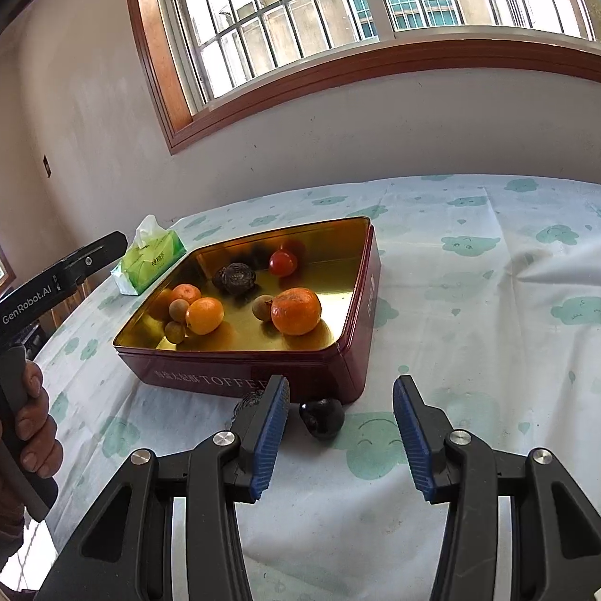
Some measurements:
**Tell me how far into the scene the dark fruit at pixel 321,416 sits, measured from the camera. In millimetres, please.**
Roughly 155 millimetres from the viewpoint.

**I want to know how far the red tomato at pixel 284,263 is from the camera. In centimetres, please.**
Around 30.9 centimetres.

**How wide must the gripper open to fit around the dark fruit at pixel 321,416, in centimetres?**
Close to 2.3 centimetres.

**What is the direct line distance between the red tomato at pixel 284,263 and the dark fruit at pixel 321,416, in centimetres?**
It comes to 19.5 centimetres.

